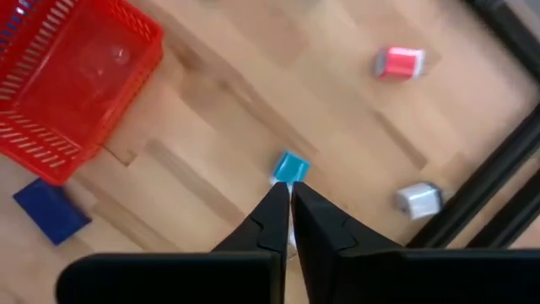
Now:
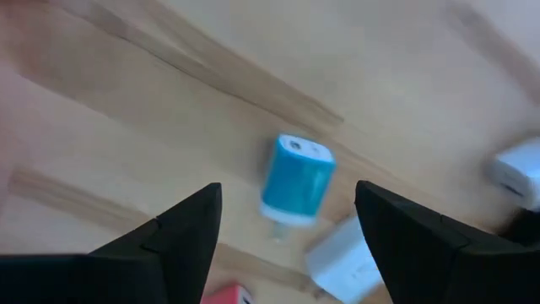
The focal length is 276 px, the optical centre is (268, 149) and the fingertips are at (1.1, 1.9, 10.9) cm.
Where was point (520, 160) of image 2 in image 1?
[407, 193]
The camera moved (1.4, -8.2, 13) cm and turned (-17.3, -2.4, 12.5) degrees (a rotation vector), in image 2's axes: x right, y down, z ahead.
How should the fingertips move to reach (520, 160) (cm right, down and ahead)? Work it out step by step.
In image 1: (407, 193)
Lens distortion: small
With the camera's turn undone = (407, 193) rotated by (17.3, 2.4, -12.5) degrees = (421, 76)
Shift in x = 421 - 520 = -99 px
Pixels from centre = 421 - 268 = 153 px
Depth = (focal length * move right - pixels from centre * move ahead) / shift = (276 * 1.4 - 153 * 13) / (-99) = (386.4 - 1989) / (-99) = -1602.6 / (-99) = 16.2 cm
Right of the camera ~ 15.0 cm
Down from the camera ~ 0.7 cm
Offset = (right, down, depth) - fingertips = (15.0, 0.7, 16.2) - (1.1, 1.9, 10.9) = (13.9, -1.2, 5.3) cm
Is that point where the fingertips would close? no
